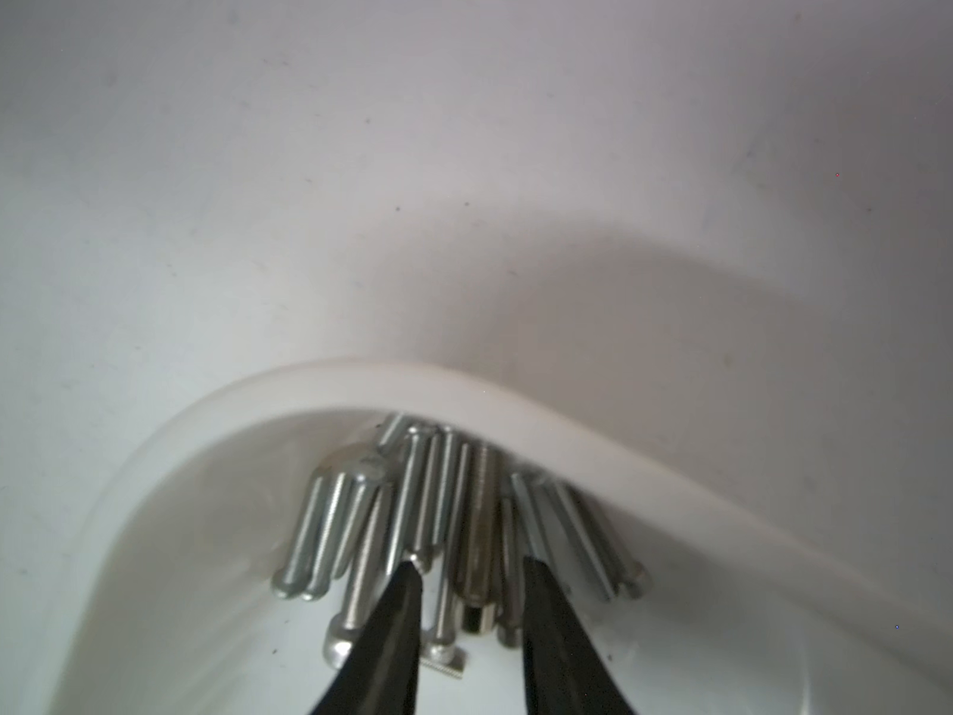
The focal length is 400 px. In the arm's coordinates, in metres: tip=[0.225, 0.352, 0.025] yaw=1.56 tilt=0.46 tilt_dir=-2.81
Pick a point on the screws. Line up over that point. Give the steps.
Screws: pixel (427, 494)
Where the gripper would land: (467, 566)
Gap right in the image ≈ -0.011 m
Gap up in the image ≈ 0.017 m
Image right, in the arm's axes = (cos(yaw), sin(yaw)) = (cos(1.56), sin(1.56)) = (0.011, 1.000)
Image up, in the arm's axes = (-sin(yaw), cos(yaw)) = (-1.000, 0.011)
Move = gap right × image right + gap up × image up = -0.011 × (0.011, 1.000) + 0.017 × (-1.000, 0.011) = (-0.017, -0.011) m
Goal = tip + move = (0.225, 0.352) + (-0.017, -0.011) = (0.208, 0.341) m
Length of the move = √((-0.017)² + (-0.011)²) = 0.02025 m
Already lined up (within 0.02 m)? 0.02025 ≥ 0.02, so no
